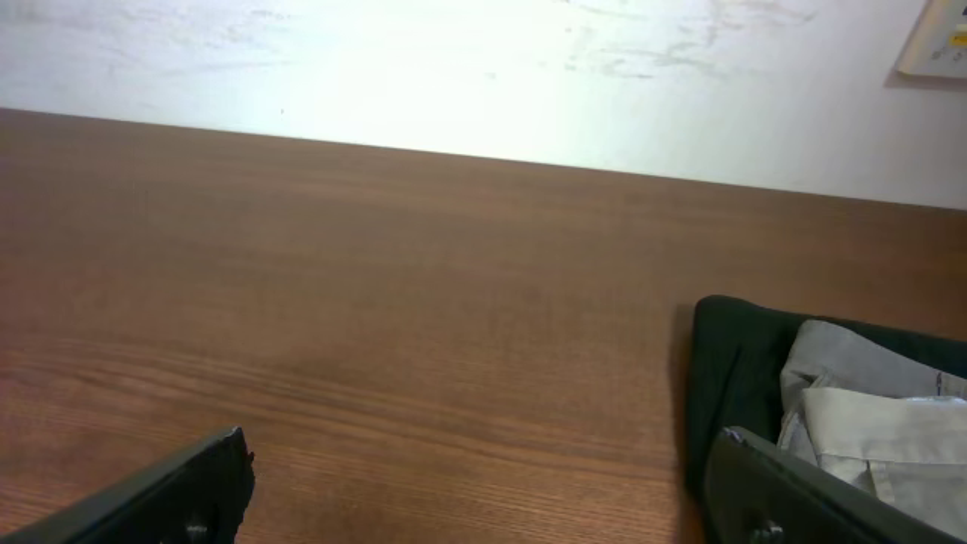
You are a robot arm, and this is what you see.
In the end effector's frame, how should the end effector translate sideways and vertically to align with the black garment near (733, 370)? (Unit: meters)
0.162 m to the right, 0.118 m down
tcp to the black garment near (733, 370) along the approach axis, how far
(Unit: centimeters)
18.8 cm
